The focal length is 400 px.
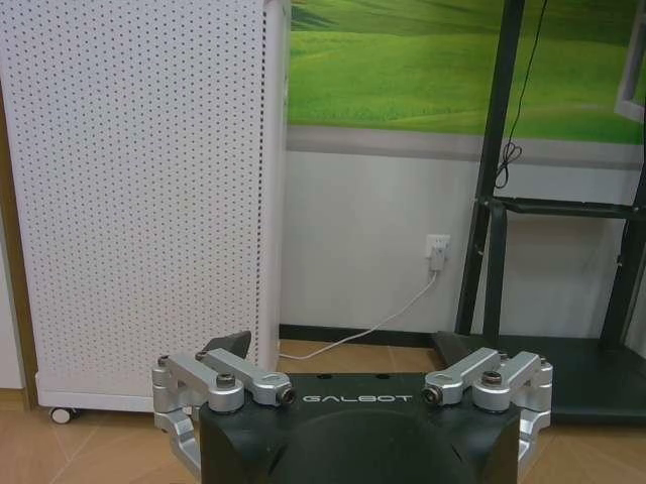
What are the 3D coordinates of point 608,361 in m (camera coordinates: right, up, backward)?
(0.932, -0.374, -1.289)

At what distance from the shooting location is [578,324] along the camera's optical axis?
4.813 ft

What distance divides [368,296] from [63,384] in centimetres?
95.7

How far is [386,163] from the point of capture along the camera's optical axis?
4.383ft

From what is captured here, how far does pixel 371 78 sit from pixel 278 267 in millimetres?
691

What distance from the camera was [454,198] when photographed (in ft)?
4.467

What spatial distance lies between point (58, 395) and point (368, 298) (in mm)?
972

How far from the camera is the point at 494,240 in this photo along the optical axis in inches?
44.13

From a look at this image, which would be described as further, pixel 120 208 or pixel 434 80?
pixel 434 80

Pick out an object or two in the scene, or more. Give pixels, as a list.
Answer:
- white cord (389, 318)

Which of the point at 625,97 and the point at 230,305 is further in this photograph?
the point at 625,97

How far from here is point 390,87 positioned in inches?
50.19

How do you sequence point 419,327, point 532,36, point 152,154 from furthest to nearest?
point 419,327
point 532,36
point 152,154

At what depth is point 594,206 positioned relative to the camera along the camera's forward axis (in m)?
1.170

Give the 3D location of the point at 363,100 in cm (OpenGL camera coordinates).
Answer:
(12.9, 48.0, -128.6)

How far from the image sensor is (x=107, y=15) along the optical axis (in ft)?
2.478

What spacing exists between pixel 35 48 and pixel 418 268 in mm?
1211

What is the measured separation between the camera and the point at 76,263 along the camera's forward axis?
882 mm
